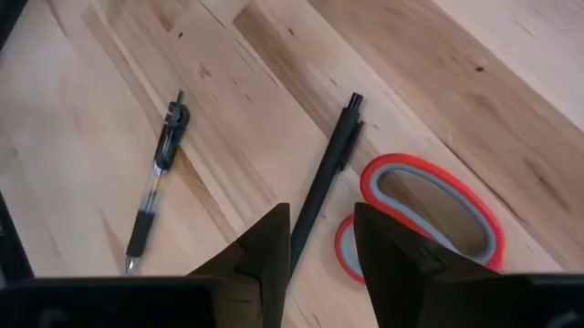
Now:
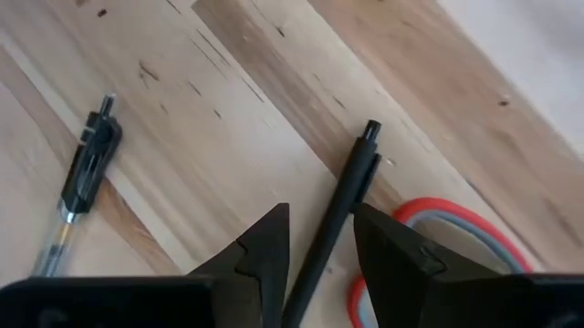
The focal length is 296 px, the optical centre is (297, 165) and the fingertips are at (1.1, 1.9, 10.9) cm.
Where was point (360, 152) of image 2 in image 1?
[345, 119]
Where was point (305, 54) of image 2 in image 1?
[308, 47]
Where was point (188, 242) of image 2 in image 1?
[228, 192]
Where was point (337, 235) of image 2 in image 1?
[328, 188]
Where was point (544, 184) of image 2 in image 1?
[522, 142]
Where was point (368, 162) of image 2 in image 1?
[351, 127]
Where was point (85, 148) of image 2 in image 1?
[167, 126]
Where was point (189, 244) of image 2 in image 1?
[229, 194]
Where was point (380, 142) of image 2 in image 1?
[365, 111]
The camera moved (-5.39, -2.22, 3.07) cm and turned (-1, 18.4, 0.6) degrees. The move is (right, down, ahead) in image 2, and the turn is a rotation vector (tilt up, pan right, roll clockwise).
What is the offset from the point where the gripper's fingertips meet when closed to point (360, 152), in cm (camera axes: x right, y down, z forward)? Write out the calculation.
In image 1: (345, 119)
Lens distortion: small
Without the rotation = (345, 119) rotated by (1, -18.4, -0.6) degrees = (249, 114)
Disparity in x = 249 − 360 = -111 px
Pixels from centre = 249 − 297 = -48 px
Depth = (focal length × move right − pixels from centre × move ahead) / disparity = (296 × (-5.39) − (-48) × 3.07) / (-111) = (-1595.44 − (-147.36)) / (-111) = -1448.08 / (-111) = 13.0 cm
Right of the camera = (x − centre x) × depth / focal length = (360 − 297) × 13.0 / 296 = 2.8 cm
Down from the camera = (y − centre y) × depth / focal length = (152 − 165) × 13.0 / 296 = -0.6 cm
From the fingertips = (right, down, depth) − fingertips = (2.8, -0.6, 13.0) − (1.1, 1.9, 10.9) = (1.7, -2.5, 2.1) cm
If I closed now, would that point be between the fingertips? no
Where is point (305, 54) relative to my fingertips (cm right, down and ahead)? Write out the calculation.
In image 1: (308, 47)
Lens distortion: small
Without the rotation = (308, 47) rotated by (1, -18.4, -0.6) degrees = (209, 36)
Disparity in x = 209 − 305 = -96 px
Pixels from centre = 209 − 297 = -88 px
Depth = (focal length × move right − pixels from centre × move ahead) / disparity = (296 × (-5.39) − (-88) × 3.07) / (-96) = (-1595.44 − (-270.16)) / (-96) = -1325.28 / (-96) = 13.8 cm
Right of the camera = (x − centre x) × depth / focal length = (305 − 297) × 13.8 / 296 = 0.4 cm
Down from the camera = (y − centre y) × depth / focal length = (54 − 165) × 13.8 / 296 = -5.2 cm
From the fingertips = (right, down, depth) − fingertips = (0.4, -5.2, 13.8) − (1.1, 1.9, 10.9) = (-0.7, -7.1, 2.9) cm
If I closed now, would that point be between the fingertips? no
